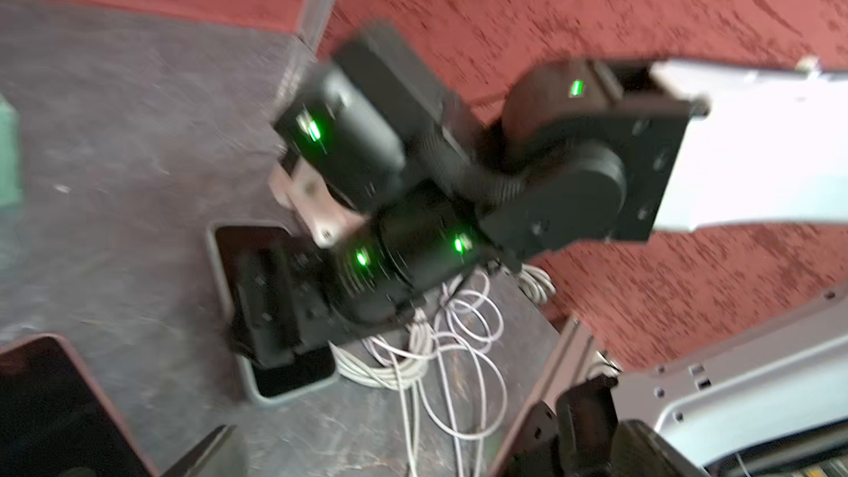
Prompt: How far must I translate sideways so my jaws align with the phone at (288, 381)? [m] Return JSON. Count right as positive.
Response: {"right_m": -0.106}

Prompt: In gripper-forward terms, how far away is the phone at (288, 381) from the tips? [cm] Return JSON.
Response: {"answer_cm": 14.5}

